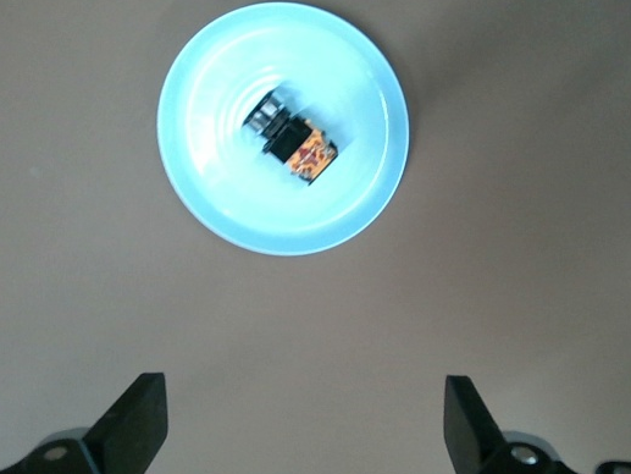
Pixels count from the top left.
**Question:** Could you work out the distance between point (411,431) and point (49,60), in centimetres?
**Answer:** About 44.9 cm.

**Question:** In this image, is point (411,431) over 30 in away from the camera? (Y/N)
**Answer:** N.

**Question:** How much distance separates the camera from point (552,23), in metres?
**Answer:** About 0.323 m.

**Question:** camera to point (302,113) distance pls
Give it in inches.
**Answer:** About 13.9 in.

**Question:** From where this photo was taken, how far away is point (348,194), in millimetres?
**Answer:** About 373 mm.

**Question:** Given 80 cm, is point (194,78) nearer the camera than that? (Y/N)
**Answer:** Y.

